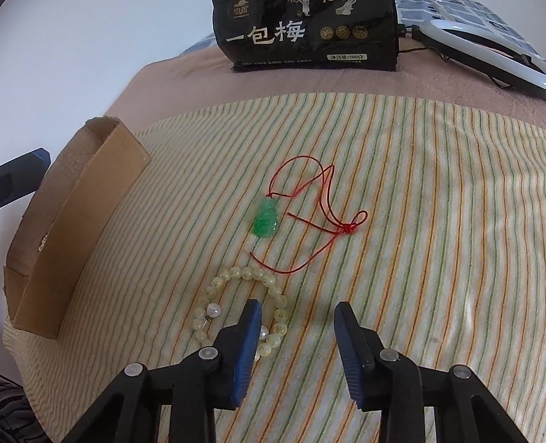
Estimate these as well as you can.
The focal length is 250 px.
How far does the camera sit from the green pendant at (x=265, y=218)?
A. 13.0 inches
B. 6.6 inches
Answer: B. 6.6 inches
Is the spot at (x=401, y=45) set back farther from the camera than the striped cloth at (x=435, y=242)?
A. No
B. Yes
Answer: B. Yes
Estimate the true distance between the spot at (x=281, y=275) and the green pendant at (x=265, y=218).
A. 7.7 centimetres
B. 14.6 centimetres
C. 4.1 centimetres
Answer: C. 4.1 centimetres
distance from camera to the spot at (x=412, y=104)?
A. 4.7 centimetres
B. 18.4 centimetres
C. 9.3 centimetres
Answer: B. 18.4 centimetres
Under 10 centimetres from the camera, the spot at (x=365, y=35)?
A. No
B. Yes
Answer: A. No
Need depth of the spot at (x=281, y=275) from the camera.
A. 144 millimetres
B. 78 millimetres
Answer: A. 144 millimetres
